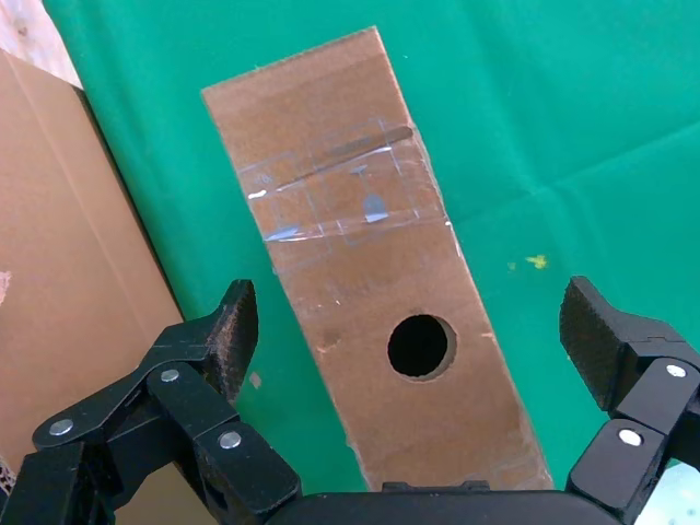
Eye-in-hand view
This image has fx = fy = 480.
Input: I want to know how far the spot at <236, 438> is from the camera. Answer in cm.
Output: 8.8
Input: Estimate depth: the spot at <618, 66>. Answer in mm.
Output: 346
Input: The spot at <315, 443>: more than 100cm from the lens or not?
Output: no
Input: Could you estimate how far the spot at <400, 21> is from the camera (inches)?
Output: 13.6
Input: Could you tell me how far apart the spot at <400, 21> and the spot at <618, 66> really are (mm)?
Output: 167
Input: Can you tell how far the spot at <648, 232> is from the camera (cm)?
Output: 36.3
